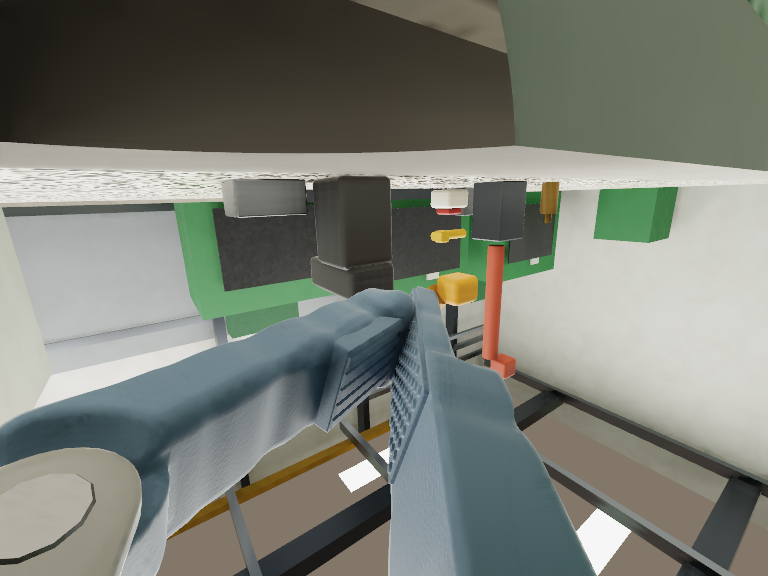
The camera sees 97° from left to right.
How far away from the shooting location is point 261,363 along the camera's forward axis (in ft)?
0.23

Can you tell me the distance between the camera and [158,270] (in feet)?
13.04

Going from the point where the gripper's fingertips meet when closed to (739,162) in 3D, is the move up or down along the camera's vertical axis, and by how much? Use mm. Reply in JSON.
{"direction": "up", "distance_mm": 29}

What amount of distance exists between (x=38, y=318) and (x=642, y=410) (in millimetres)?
8075

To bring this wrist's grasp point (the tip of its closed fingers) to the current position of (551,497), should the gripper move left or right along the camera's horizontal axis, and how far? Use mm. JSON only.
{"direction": "right", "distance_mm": 20}

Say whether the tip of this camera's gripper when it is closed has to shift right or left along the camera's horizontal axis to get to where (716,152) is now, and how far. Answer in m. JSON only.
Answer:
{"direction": "right", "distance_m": 0.028}

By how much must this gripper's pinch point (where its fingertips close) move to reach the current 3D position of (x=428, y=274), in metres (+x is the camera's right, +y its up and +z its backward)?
(0.450, 0.152, -3.335)

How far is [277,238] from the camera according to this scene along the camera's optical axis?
2778 millimetres

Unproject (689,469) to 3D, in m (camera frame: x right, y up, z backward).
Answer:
(4.536, -2.695, -5.032)

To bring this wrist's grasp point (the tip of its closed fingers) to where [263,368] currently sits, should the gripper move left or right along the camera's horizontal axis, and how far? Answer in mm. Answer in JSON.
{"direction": "left", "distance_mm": 32}

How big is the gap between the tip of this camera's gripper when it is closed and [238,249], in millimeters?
2743

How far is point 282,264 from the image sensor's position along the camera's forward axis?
9.333ft

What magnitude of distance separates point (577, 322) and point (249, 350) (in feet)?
22.71

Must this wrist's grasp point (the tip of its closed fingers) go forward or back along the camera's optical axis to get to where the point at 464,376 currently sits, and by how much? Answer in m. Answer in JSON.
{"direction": "back", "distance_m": 0.063}

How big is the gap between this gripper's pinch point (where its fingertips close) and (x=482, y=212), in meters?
0.38

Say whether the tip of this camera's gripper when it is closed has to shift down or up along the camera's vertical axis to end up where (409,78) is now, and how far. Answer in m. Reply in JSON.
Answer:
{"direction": "up", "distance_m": 0.035}

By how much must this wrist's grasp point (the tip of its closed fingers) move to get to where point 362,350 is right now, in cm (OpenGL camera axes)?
(-1.3, -0.4, 5.3)

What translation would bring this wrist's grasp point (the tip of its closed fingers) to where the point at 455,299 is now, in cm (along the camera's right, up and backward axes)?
(3.8, 0.6, -6.9)

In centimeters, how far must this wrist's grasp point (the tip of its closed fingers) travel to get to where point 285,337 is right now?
7.1

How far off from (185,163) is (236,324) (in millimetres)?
3654
